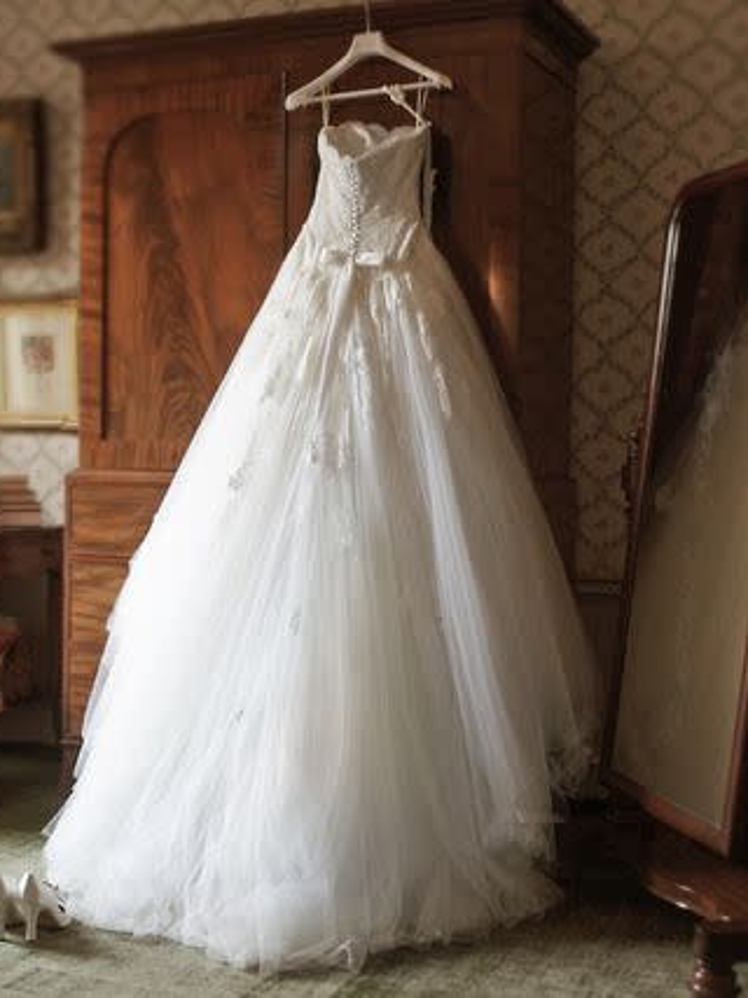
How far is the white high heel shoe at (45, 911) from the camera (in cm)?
232.0
